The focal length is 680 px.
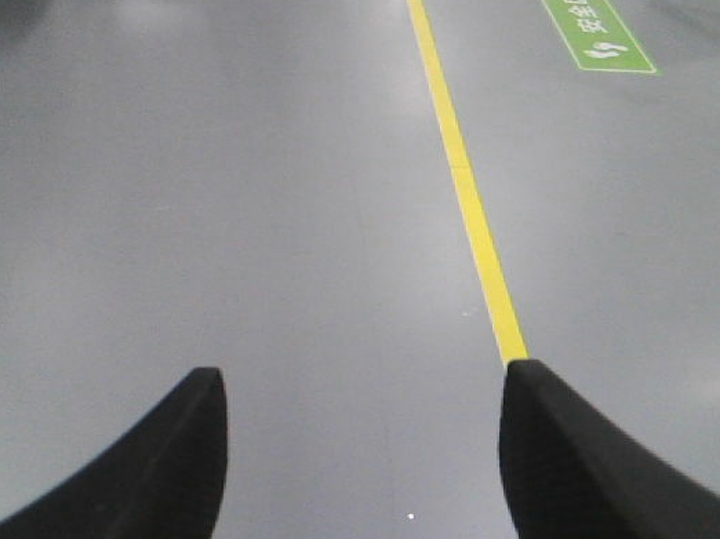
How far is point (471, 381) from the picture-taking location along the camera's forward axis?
129.0cm

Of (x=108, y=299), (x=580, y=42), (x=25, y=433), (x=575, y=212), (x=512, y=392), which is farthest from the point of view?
(x=580, y=42)

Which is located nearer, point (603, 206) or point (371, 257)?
point (371, 257)

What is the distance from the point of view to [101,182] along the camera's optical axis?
1323mm

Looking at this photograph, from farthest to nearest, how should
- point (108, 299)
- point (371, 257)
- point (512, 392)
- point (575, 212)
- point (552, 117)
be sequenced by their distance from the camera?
point (552, 117) > point (575, 212) > point (371, 257) > point (108, 299) > point (512, 392)

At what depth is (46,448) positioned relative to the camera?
109.1 cm

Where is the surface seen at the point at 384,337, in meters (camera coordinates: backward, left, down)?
(-1.354, -0.047, 0.135)

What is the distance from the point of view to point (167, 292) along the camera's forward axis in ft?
4.201

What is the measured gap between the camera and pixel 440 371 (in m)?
1.308

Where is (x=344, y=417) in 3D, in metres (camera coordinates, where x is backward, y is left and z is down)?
(-1.216, 0.029, 0.262)

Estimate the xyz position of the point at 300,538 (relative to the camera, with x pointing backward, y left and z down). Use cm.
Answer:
(-106.6, 9.2, 41.3)

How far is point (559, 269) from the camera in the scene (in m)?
1.560

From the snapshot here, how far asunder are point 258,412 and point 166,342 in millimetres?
218

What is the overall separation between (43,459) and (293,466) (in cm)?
38.4

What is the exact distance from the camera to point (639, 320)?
146.9 cm

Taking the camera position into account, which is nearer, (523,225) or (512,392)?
(512,392)

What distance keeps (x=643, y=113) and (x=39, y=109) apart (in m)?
1.673

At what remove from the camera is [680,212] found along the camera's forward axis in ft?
5.704

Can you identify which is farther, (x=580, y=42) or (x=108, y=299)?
(x=580, y=42)

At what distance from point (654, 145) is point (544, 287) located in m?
0.712

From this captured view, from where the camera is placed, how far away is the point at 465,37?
83.72 inches

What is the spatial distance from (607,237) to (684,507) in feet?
5.522

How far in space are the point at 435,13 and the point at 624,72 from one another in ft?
2.118
